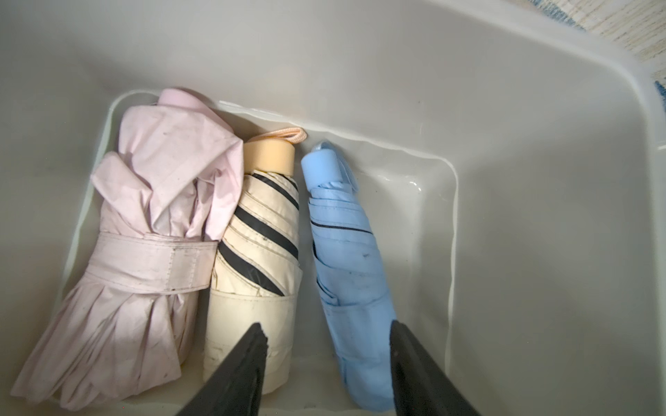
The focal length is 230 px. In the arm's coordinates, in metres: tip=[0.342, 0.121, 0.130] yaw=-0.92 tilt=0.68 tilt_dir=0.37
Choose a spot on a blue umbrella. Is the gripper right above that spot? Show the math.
Blue umbrella: at (346, 259)
Where the gripper would land: (302, 294)
Error right in the image ≈ 0.023 m
Error up in the image ≈ 0.029 m
Image right, in the arm's axes = (cos(yaw), sin(yaw)) = (cos(-0.92), sin(-0.92)) = (0.606, -0.796)
Image up, in the arm's axes = (-sin(yaw), cos(yaw)) = (0.796, 0.606)
Move = error right × image right + error up × image up = 0.023 × (0.606, -0.796) + 0.029 × (0.796, 0.606) = (0.037, -0.001) m
New position = tip + move = (0.342, 0.121) + (0.037, -0.001) = (0.379, 0.120) m
Distance to move = √(0.037² + (-0.001)²) = 0.037 m
Lined up (within 0.02 m)? 0.037 ≥ 0.02, so no
